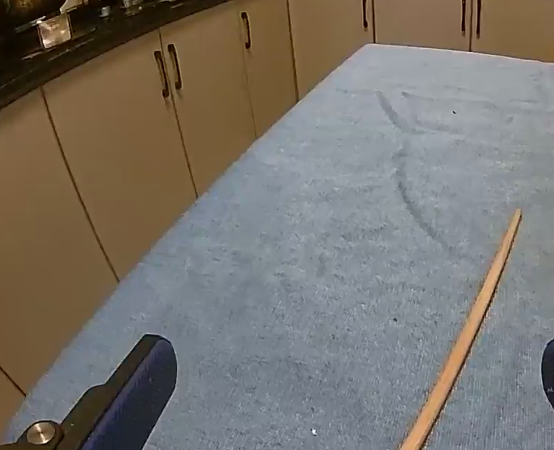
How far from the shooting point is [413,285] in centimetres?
24.2

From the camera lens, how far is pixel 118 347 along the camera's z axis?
233mm

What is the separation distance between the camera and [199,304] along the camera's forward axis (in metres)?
0.253

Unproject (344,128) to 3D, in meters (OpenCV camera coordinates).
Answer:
(0.065, -0.096, 0.417)

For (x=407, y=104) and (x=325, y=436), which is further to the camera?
(x=407, y=104)

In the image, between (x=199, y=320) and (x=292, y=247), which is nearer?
(x=199, y=320)

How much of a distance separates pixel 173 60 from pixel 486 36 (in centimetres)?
105.3

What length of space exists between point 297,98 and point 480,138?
1.516 meters

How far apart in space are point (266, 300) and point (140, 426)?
16.2 cm

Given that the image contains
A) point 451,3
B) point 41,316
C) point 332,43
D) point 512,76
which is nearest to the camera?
point 512,76

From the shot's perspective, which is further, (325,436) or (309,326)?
(309,326)

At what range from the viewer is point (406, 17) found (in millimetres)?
1388

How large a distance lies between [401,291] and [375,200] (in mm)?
94

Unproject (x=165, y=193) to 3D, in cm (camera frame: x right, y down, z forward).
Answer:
(-31.1, -8.6, 117.2)

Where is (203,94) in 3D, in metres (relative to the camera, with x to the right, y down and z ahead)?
(-0.227, -0.381, 1.234)

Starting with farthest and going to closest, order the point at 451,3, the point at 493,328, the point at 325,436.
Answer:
the point at 451,3
the point at 493,328
the point at 325,436

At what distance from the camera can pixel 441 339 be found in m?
0.207

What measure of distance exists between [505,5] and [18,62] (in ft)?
4.792

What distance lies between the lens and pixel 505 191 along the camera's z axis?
0.299m

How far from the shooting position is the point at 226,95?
52.93 inches

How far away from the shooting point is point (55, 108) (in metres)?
0.793

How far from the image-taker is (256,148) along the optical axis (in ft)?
1.321

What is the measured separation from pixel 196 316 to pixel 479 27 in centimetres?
147.8
